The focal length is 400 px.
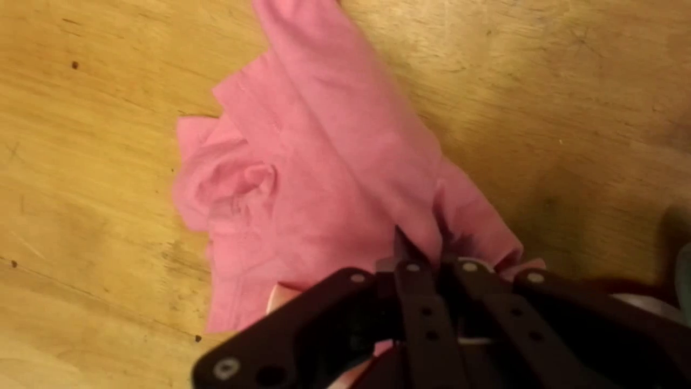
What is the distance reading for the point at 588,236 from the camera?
0.21 m

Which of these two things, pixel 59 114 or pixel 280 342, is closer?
pixel 280 342

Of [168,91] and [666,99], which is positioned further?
[168,91]

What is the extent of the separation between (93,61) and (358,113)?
17.0 centimetres

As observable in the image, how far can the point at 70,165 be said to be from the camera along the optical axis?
26.3 cm

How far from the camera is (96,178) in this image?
263 mm

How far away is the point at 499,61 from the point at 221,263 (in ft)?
0.66

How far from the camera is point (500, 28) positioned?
0.19 meters

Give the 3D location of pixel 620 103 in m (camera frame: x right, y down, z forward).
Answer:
(0.132, -0.045, 0.191)

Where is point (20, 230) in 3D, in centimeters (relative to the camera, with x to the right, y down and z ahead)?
(-24.0, 2.5, 29.1)

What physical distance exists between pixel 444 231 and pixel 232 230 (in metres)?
0.14

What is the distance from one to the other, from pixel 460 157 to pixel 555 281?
0.348ft

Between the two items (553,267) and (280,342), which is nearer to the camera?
(280,342)

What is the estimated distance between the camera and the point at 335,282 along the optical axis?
117 mm

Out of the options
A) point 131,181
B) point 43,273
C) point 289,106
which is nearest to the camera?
point 289,106

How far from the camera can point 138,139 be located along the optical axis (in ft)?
0.81

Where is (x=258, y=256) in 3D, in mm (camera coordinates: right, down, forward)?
(-53, 36, 238)

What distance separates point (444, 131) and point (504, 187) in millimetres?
45

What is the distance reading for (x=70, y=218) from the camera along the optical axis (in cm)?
27.8

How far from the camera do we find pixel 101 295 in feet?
0.97

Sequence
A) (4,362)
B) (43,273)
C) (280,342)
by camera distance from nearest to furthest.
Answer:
(280,342) → (43,273) → (4,362)

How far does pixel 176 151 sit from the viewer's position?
245 mm

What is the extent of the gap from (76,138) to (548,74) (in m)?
0.28
